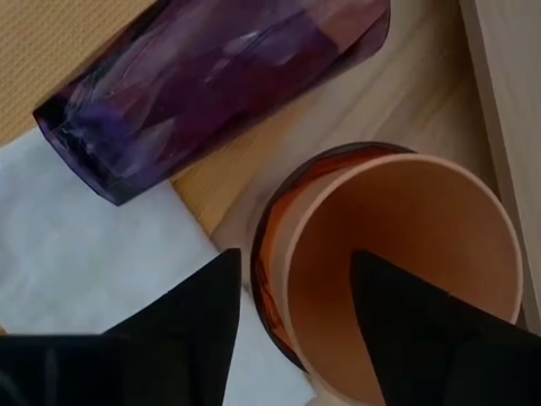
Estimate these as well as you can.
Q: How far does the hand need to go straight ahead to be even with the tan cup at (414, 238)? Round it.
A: Something like 4 cm.
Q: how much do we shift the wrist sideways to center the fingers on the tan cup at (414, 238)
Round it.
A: It comes to 5 cm right.
